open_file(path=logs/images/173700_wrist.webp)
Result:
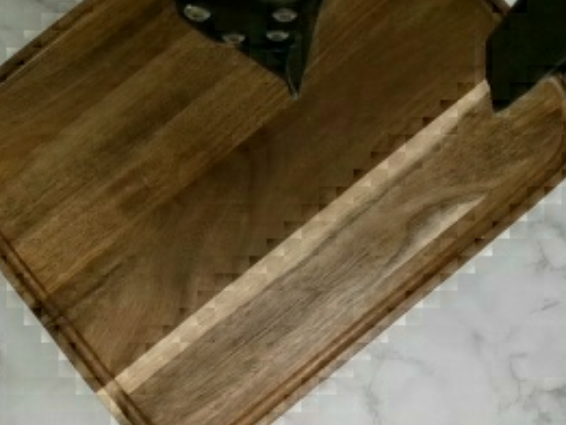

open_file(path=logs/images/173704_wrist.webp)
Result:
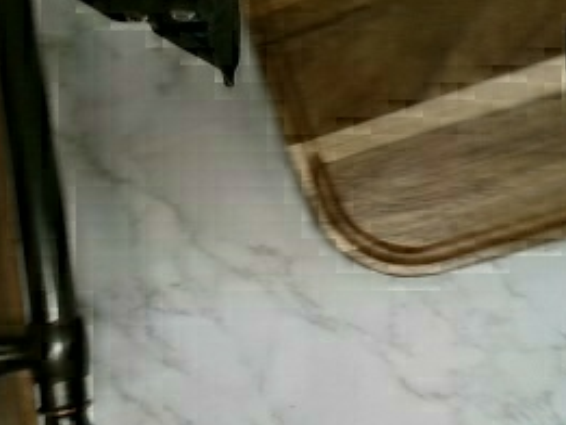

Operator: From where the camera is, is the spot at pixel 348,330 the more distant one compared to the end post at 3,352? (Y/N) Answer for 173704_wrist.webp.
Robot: Y
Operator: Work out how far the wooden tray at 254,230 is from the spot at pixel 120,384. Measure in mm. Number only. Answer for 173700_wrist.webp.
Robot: 138
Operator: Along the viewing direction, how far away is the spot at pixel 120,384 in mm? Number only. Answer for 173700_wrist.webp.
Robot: 449
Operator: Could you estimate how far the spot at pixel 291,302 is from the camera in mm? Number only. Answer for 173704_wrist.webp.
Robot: 376
